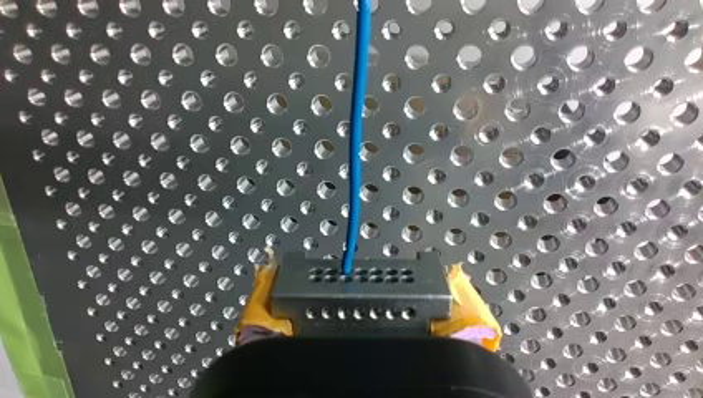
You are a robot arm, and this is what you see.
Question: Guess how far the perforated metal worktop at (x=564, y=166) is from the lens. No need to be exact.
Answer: Approx. 0.21 m.

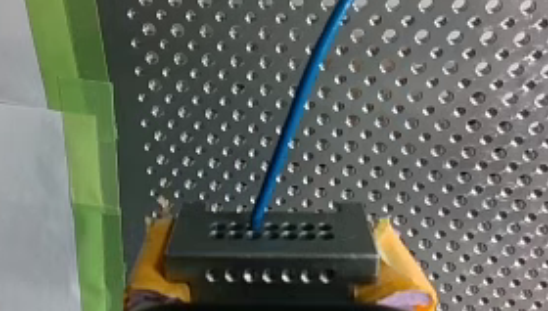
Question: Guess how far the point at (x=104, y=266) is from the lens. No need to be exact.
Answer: Approx. 0.50 m.

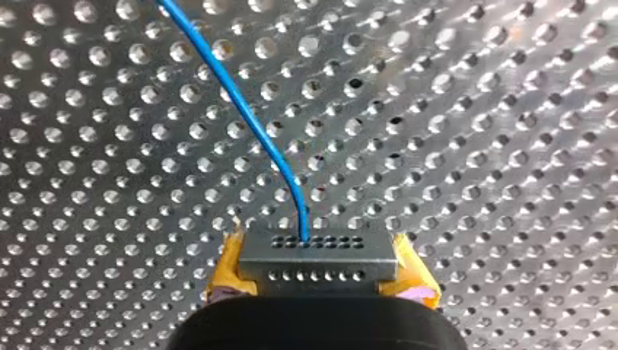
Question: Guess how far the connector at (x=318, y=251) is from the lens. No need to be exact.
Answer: Approx. 0.12 m.

